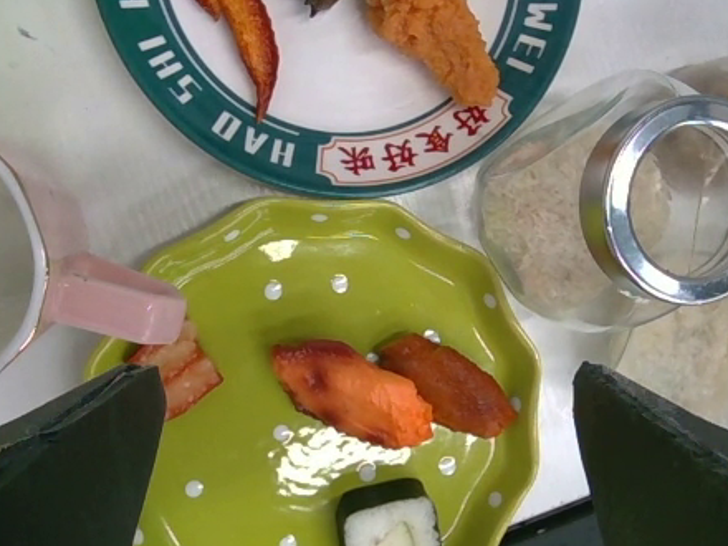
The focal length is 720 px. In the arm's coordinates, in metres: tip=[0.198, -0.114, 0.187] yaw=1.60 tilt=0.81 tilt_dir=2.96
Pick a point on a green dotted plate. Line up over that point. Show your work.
Green dotted plate: at (301, 270)
Spot straight below the gripper: (290, 304)
Offset right in the image: about 0.005 m
Offset up in the image: about 0.015 m
Image right, in the arm's axes = (cos(yaw), sin(yaw)) = (cos(1.60), sin(1.60)) = (-0.029, 1.000)
Image up, in the arm's axes = (-sin(yaw), cos(yaw)) = (-1.000, -0.029)
Move = offset right * image right + offset up * image up = 0.005 * (-0.029, 1.000) + 0.015 * (-1.000, -0.029) = (-0.015, 0.005) m
Target = tip + move = (0.198, -0.114) + (-0.015, 0.005) = (0.183, -0.109) m
Distance to move = sqrt((-0.015)^2 + 0.005^2) = 0.016 m
Lined up before the move (within 0.02 m)? 0.016 < 0.02, so yes
